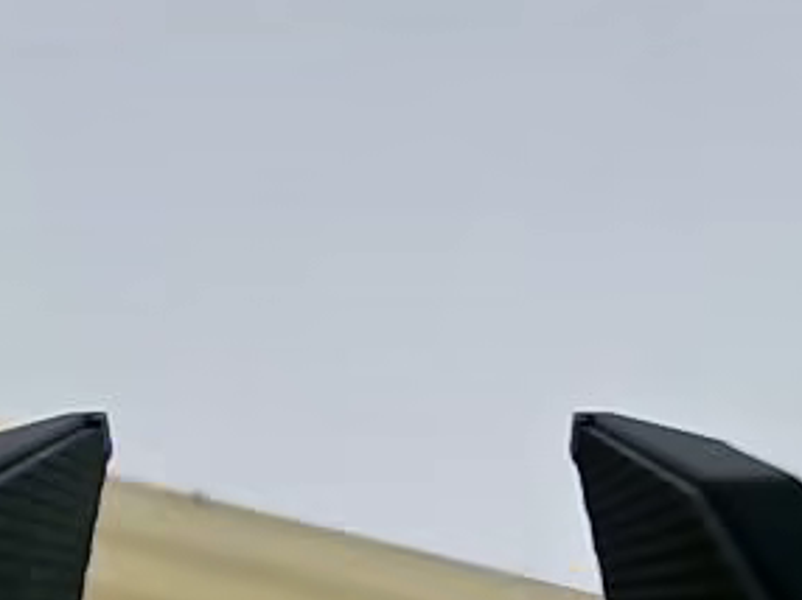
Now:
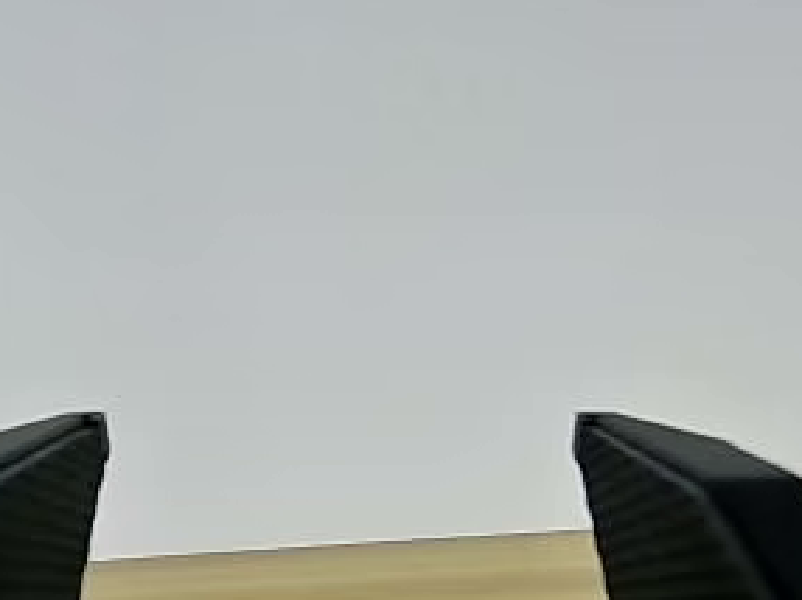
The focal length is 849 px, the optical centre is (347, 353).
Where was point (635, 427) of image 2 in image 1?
on the gripper
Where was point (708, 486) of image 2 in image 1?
on the gripper
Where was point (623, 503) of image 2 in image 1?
on the gripper
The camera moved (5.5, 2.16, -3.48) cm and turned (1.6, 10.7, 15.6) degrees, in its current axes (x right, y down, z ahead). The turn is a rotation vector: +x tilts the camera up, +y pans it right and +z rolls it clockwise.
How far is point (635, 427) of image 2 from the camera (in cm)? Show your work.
Match in image 1: it moves with the camera, so can't triangulate
Depth ≈ 9.3 cm
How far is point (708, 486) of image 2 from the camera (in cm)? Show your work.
Match in image 1: it moves with the camera, so can't triangulate
Depth ≈ 7.1 cm
